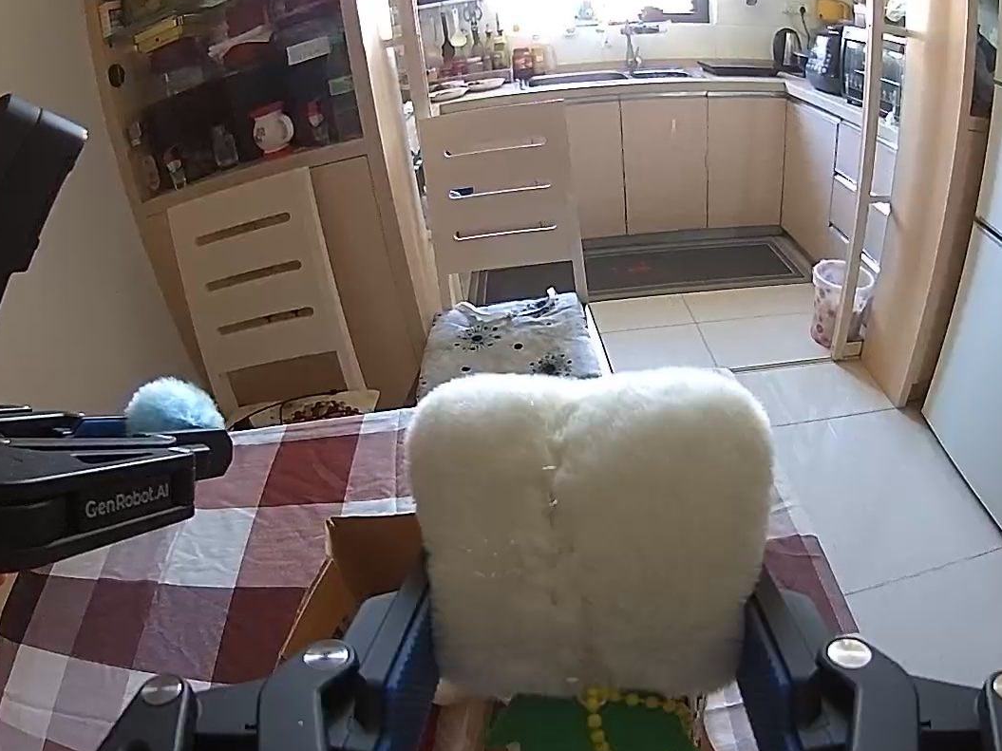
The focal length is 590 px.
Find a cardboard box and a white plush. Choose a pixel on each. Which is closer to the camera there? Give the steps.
Cardboard box: at (372, 552), depth ~ 32.5 cm
White plush: at (594, 517), depth ~ 9.3 cm
Depths: 9.3 < 32.5
Answer: white plush
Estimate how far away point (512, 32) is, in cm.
244.4
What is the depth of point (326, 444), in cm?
60.9
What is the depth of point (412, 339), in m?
1.324
